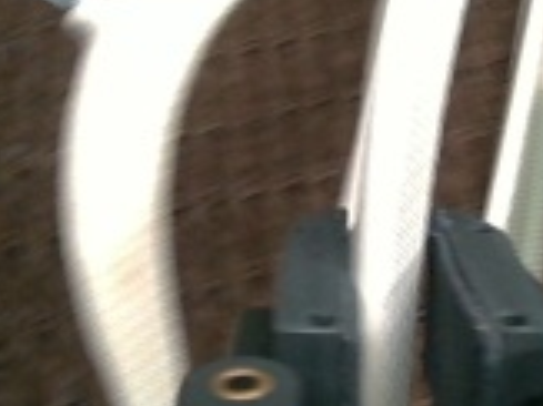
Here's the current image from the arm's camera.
please estimate depth for the spot at pixel (341, 287)
(in centimeters) Roughly is fine. Return JSON. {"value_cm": 9}
20 centimeters: is the spot at pixel (461, 264) farther than that from the camera? Return JSON. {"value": false}
How far from the camera would you say the spot at pixel (51, 44) is in centimeters? Roughly is fine. Return JSON. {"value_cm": 25}
Depth check: which is nearer the camera, the spot at pixel (331, 171) or the spot at pixel (404, 134)? Return JSON. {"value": "spot at pixel (404, 134)"}
Compute the depth of the spot at pixel (454, 297) in camera coordinates. (in centimeters) Roughly is fine. Return JSON. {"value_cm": 8}
